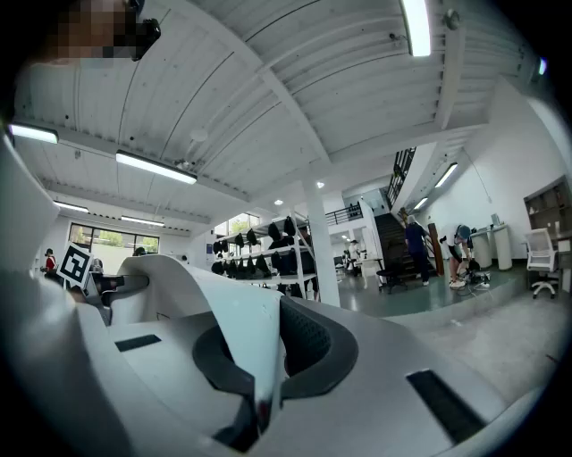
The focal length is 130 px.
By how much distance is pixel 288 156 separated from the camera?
2031 millimetres

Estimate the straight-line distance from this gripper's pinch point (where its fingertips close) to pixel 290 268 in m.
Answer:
1.52

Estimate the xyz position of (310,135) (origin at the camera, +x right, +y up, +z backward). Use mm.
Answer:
(334, 1208, -1503)

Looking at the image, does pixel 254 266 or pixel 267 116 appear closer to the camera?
pixel 267 116

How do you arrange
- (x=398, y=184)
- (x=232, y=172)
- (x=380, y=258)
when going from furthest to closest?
1. (x=398, y=184)
2. (x=380, y=258)
3. (x=232, y=172)

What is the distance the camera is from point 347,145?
1.82 meters

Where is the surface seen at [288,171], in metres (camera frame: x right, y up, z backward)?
(0.073, 1.090, -2.419)

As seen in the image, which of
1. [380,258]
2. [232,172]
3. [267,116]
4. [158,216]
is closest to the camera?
[267,116]

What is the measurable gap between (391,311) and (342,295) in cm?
142.7

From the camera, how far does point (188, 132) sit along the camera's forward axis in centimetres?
127.4

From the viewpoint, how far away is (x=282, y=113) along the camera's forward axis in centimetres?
130.4

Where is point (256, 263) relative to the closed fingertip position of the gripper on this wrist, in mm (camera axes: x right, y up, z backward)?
(-371, -416, -1714)

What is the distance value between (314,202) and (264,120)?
135.4 centimetres

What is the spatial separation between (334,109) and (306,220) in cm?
160.2

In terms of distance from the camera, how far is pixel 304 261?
2128 millimetres

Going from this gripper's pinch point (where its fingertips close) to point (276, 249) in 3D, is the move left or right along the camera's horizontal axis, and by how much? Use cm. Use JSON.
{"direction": "left", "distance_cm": 9.4}

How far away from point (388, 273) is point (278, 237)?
2508 mm

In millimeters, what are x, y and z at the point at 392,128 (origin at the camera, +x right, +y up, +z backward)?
(1628, 1520, -1421)

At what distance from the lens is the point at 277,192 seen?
8.638 feet

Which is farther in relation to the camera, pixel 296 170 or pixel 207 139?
pixel 296 170

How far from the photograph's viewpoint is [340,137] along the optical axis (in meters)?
1.69

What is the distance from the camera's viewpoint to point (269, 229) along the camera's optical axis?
1801mm

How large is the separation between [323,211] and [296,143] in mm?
1101

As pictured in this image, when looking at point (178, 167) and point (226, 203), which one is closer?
point (178, 167)

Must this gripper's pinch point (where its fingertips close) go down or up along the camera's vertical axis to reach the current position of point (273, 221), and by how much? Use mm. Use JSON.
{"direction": "up", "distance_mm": 165}

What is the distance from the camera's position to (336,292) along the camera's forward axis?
69.19 inches

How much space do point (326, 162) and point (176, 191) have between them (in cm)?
301.0
